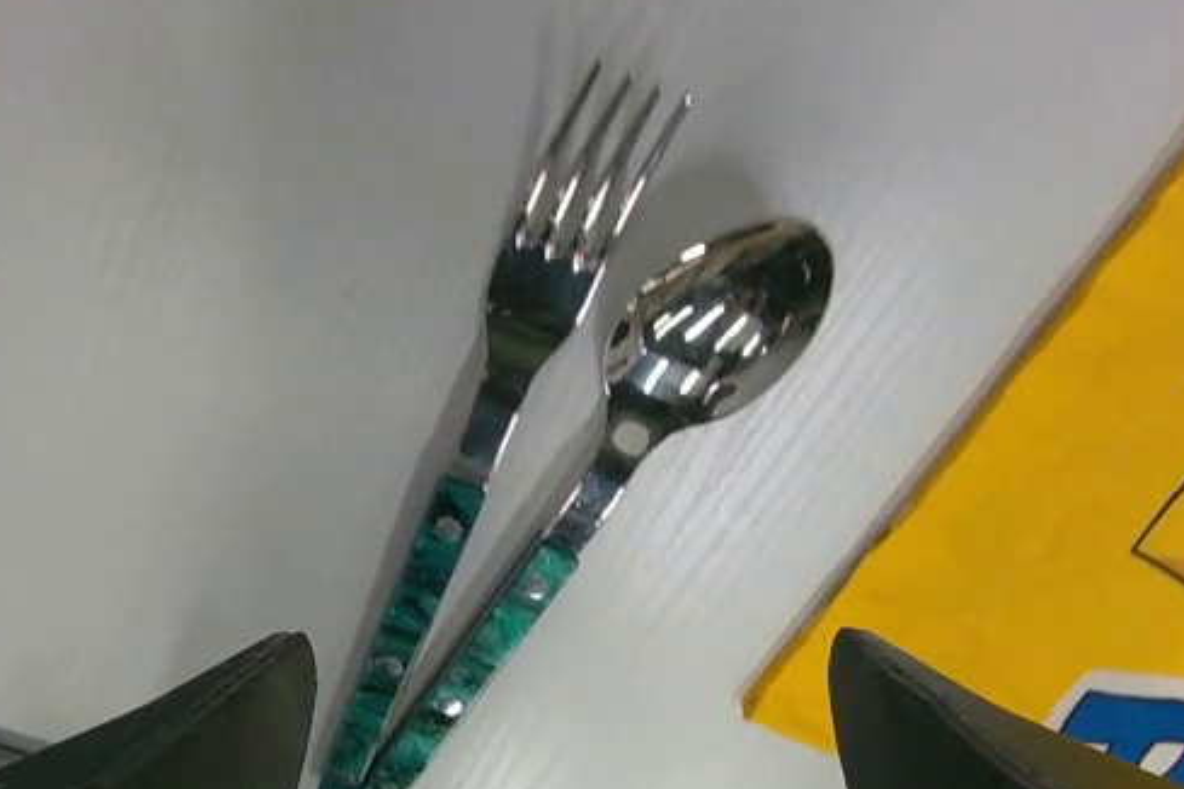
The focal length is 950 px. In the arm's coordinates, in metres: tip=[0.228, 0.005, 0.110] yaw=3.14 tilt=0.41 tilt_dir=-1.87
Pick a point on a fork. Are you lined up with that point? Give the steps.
Fork: at (562, 233)
Spot straight below the gripper: (522, 430)
Gap right in the image ≈ 0.011 m
Gap up in the image ≈ 0.048 m
Image right, in the arm's axes = (cos(yaw), sin(yaw)) = (cos(3.14), sin(3.14)) = (-1.000, 0.002)
Image up, in the arm's axes = (-sin(yaw), cos(yaw)) = (-0.002, -1.000)
Move = gap right × image right + gap up × image up = 0.011 × (-1.000, 0.002) + 0.048 × (-0.002, -1.000) = (-0.011, -0.048) m
Goal = tip + move = (0.228, 0.005) + (-0.011, -0.048) = (0.217, -0.043) m
Distance to move = √((-0.011)² + (-0.048)²) = 0.049 m
Lined up (within 0.02 m)? 0.049 ≥ 0.02, so no
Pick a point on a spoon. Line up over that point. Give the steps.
Spoon: at (713, 330)
Spot straight below the gripper: (522, 430)
Gap right in the image ≈ 0.042 m
Gap up in the image ≈ 0.029 m
Image right, in the arm's axes = (cos(yaw), sin(yaw)) = (cos(3.14), sin(3.14)) = (-1.000, 0.002)
Image up, in the arm's axes = (-sin(yaw), cos(yaw)) = (-0.002, -1.000)
Move = gap right × image right + gap up × image up = 0.042 × (-1.000, 0.002) + 0.029 × (-0.002, -1.000) = (-0.042, -0.029) m
Goal = tip + move = (0.228, 0.005) + (-0.042, -0.029) = (0.186, -0.024) m
Distance to move = √((-0.042)² + (-0.029)²) = 0.051 m
Lined up to begin with (within 0.02 m)? 0.051 ≥ 0.02, so no
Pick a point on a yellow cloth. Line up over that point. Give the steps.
Yellow cloth: at (1117, 540)
Spot straight below the gripper: (522, 430)
Gap right in the image ≈ 0.168 m
Gap up in the image ≈ -0.042 m
Image right, in the arm's axes = (cos(yaw), sin(yaw)) = (cos(3.14), sin(3.14)) = (-1.000, 0.002)
Image up, in the arm's axes = (-sin(yaw), cos(yaw)) = (-0.002, -1.000)
Move = gap right × image right + gap up × image up = 0.168 × (-1.000, 0.002) + (-0.042) × (-0.002, -1.000) = (-0.168, 0.042) m
Goal = tip + move = (0.228, 0.005) + (-0.168, 0.042) = (0.060, 0.047) m
Distance to move = √((-0.168)² + 0.042²) = 0.173 m
Lined up to begin with (within 0.02 m)? 0.173 ≥ 0.02, so no
